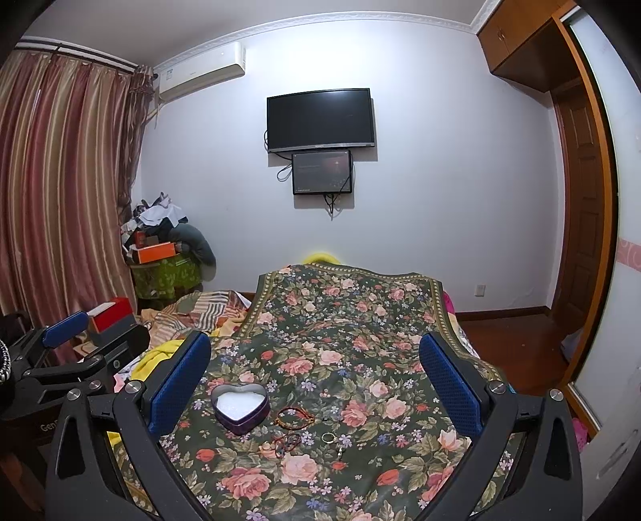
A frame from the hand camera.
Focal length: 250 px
Prompt: What's the z-distance of the spot at (212, 257) from the camera?
Response: 184cm

Prompt: the depth at the spot at (371, 372)?
Response: 43cm

Prompt: From where this photo was taken, how far away is the spot at (215, 184)?
Response: 174cm

Prompt: What's the depth to the spot at (166, 189)?
Response: 182cm

Prompt: Measure the spot at (166, 189) to the spot at (215, 184), straight line.
Response: 54cm

